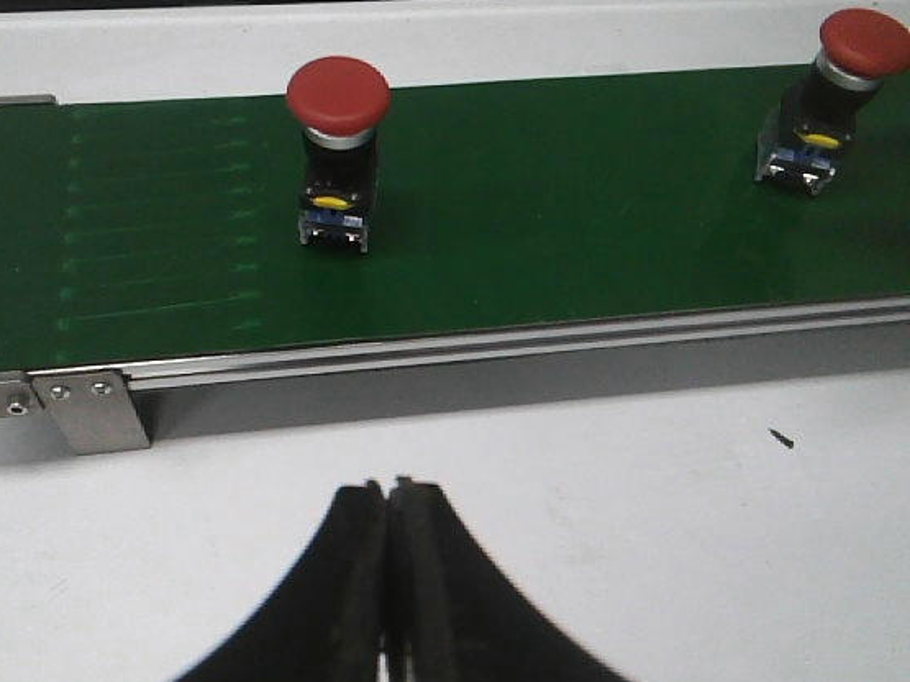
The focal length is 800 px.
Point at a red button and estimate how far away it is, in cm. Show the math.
Pixel: (336, 94)
Endpoints: (287, 95), (389, 95)
Apparent size = 389 - 287 = 102 px
True size ≈ 3.7 cm
Distance = focal length * true size / apparent size = 800 * 3.7 / 102 = 29.0 cm
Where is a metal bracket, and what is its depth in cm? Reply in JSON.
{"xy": [87, 405], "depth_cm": 33.0}
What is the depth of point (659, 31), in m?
0.546
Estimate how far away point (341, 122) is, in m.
0.288
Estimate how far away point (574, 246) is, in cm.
35.4
